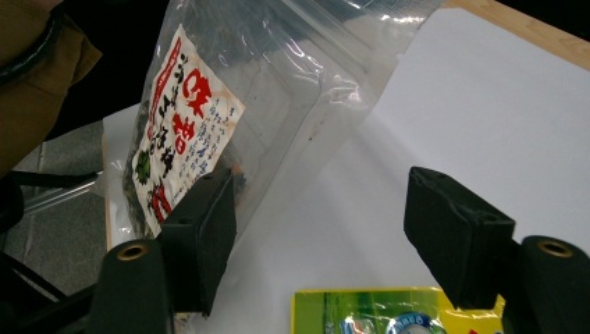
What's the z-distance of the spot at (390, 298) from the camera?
20.0 cm

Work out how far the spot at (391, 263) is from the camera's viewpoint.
22.9 cm

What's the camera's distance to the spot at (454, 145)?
28.5 cm

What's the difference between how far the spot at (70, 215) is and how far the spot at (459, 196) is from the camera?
111.7 cm

